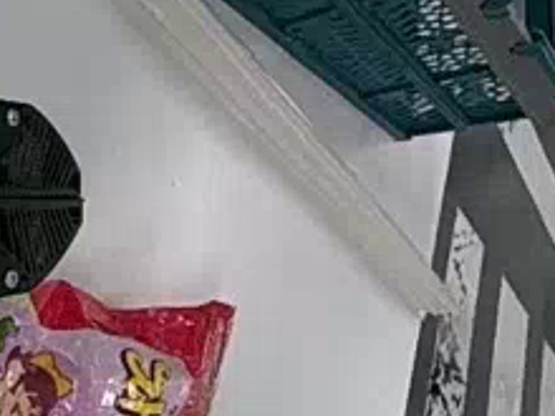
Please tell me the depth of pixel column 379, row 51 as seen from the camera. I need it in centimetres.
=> 40.6 centimetres
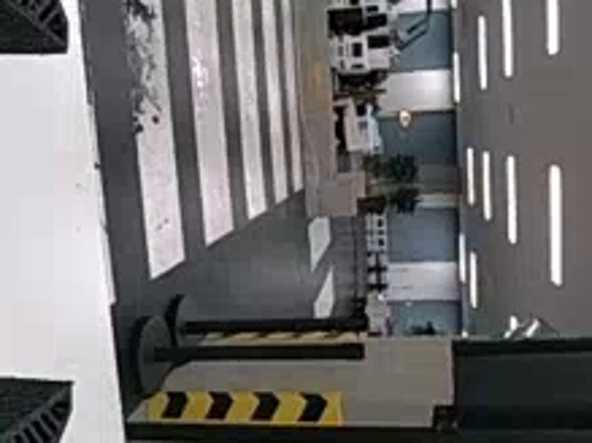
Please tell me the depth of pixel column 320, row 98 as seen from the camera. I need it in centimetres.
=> 715.4 centimetres
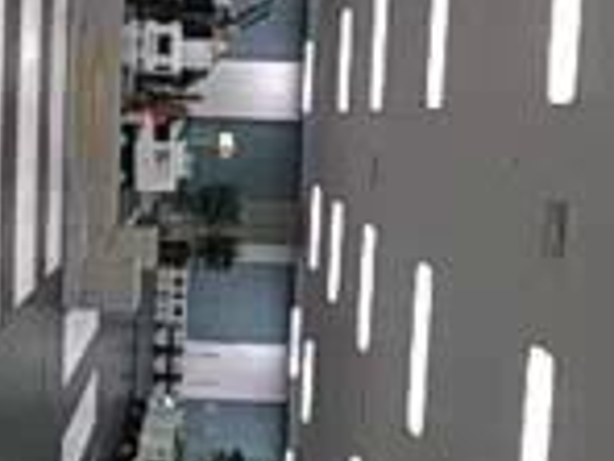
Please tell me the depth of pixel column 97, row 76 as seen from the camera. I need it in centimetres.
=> 694.7 centimetres
